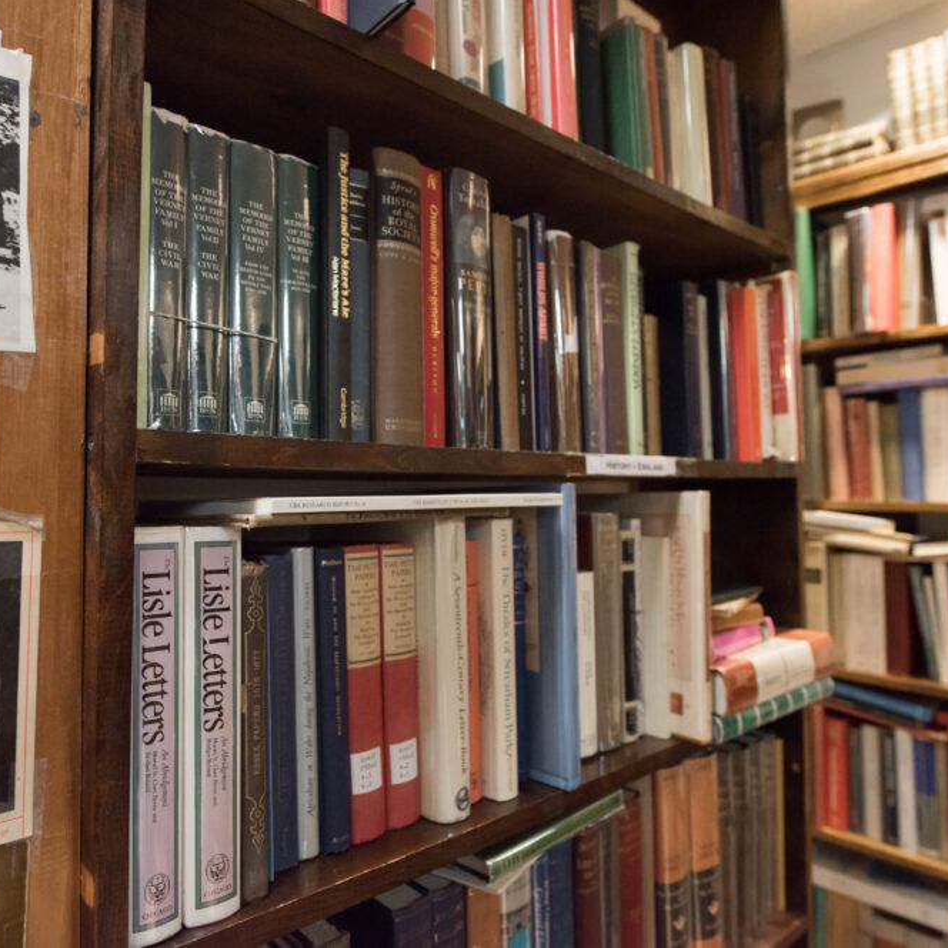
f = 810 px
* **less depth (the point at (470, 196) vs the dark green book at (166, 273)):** dark green book at (166, 273)
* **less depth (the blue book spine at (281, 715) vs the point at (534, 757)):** blue book spine at (281, 715)
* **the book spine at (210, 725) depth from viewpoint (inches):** 21.1
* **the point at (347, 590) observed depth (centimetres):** 62.2
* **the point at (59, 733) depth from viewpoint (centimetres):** 48.6
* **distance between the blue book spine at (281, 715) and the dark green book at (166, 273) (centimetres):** 32.3
